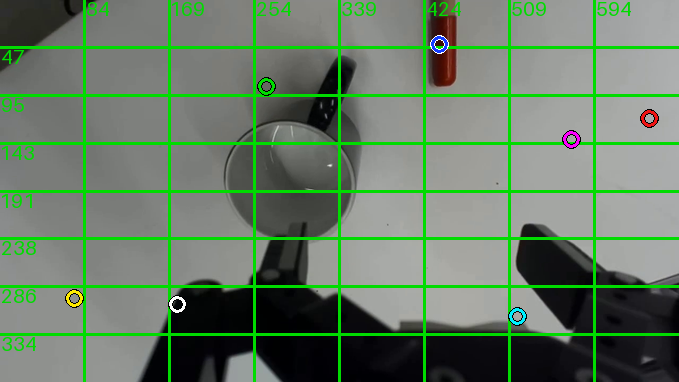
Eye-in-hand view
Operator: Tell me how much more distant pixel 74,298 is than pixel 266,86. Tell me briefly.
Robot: Pixel 74,298 is more remote from the camera than pixel 266,86 by 0.094m.
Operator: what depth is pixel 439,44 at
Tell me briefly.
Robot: Along the camera's viewing axis, pixel 439,44 is 0.284m out.
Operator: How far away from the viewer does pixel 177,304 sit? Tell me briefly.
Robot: The range from the camera to pixel 177,304 is 0.101m.
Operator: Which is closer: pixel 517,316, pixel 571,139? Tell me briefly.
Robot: The nearer to the camera, of pixel 517,316 and pixel 571,139, is pixel 571,139.
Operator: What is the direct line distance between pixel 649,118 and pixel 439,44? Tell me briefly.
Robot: A straight line from pixel 649,118 to pixel 439,44 would be 0.173m long.
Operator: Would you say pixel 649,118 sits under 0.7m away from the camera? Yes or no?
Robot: Yes
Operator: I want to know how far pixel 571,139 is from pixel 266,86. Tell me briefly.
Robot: Measured in 3D, the distance from pixel 571,139 to pixel 266,86 is 0.248m.
